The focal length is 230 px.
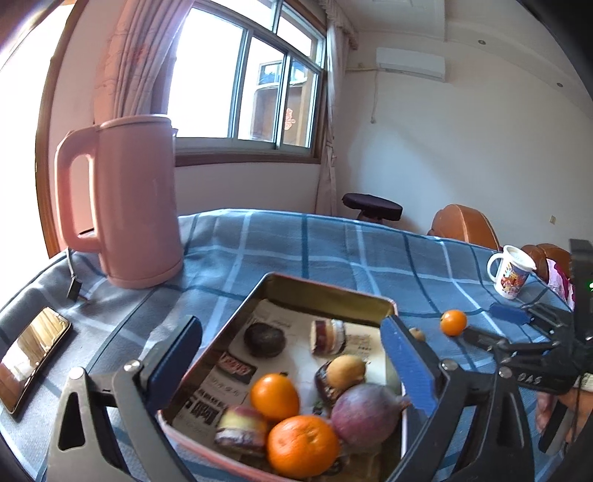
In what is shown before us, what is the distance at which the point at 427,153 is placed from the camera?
74.32 inches

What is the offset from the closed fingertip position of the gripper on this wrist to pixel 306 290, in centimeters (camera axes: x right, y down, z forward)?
(1.9, 0.7, 12.2)

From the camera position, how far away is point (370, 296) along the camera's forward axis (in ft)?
0.756

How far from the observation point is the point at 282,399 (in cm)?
13.4

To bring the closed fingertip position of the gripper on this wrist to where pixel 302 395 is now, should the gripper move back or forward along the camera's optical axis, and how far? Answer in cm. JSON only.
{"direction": "forward", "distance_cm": 3.3}

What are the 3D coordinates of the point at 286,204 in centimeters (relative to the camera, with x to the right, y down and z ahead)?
(-3.2, -43.0, 196.1)

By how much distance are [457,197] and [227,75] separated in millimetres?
2362

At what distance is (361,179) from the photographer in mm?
2374

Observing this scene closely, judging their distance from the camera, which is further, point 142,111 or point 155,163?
point 142,111

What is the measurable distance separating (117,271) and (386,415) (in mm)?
335

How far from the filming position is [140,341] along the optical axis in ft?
0.588

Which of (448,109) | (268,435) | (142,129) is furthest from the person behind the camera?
(448,109)

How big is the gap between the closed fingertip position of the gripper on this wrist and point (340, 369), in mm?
59

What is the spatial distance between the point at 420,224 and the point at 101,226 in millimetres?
2600

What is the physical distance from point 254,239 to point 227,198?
3.514 feet

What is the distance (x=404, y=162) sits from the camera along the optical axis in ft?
6.757

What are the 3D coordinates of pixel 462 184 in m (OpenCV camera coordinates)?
(1.807, -0.727, 1.785)

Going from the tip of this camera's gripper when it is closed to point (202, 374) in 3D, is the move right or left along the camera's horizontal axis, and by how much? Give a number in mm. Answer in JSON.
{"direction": "left", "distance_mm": 66}

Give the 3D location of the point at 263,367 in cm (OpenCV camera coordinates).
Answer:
(-2.4, 10.3, 18.6)

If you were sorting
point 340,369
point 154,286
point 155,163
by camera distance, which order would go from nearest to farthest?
point 340,369 → point 155,163 → point 154,286

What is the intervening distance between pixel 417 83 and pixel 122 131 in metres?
2.721

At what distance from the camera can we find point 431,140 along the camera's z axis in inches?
71.40

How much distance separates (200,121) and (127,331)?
1.258 metres

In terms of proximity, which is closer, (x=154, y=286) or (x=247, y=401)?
(x=247, y=401)

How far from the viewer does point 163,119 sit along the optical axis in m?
0.216

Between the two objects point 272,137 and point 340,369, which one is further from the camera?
point 272,137

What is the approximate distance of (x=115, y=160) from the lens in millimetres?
193
